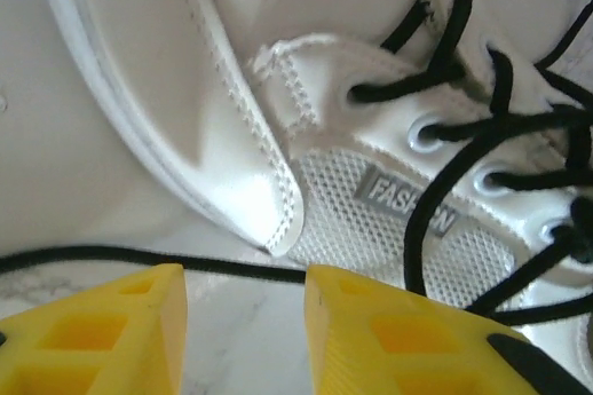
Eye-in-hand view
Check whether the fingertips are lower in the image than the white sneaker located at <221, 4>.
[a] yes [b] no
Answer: a
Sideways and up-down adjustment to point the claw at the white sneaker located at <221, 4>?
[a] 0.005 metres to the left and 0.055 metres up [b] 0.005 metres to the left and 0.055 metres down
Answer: a
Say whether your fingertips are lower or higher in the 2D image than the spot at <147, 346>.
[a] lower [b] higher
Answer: b
